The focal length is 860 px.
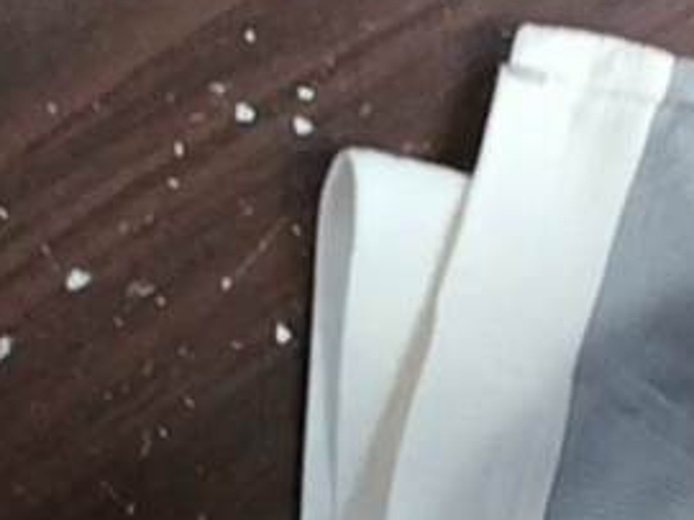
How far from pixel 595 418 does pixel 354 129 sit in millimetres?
78

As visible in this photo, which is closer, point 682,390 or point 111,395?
point 111,395

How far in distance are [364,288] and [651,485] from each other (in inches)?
2.97

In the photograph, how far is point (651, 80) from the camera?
17.7 cm

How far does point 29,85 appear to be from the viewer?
0.16 m

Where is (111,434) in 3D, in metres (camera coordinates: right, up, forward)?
(-0.043, -0.030, 0.149)

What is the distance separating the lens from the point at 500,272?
168 millimetres

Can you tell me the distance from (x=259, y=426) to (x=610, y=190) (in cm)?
8.7

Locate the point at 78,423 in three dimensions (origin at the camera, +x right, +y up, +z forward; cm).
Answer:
(-4.9, -2.8, 14.7)

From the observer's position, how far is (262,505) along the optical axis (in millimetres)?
154

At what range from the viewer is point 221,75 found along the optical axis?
0.17 metres

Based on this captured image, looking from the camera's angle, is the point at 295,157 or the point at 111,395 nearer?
the point at 111,395

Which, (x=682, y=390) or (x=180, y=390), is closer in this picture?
(x=180, y=390)

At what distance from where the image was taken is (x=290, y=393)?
0.16 meters

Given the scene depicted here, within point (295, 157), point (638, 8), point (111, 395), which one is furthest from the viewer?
point (638, 8)

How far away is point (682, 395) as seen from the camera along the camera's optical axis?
17.7 centimetres

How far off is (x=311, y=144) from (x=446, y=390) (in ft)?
0.19

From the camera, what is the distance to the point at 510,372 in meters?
0.17

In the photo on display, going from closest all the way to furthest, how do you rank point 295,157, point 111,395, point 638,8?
point 111,395, point 295,157, point 638,8

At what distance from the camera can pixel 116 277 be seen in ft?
0.51

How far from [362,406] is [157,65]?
0.08 m

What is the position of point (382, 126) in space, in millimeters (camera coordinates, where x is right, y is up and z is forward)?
(7, 28, 181)
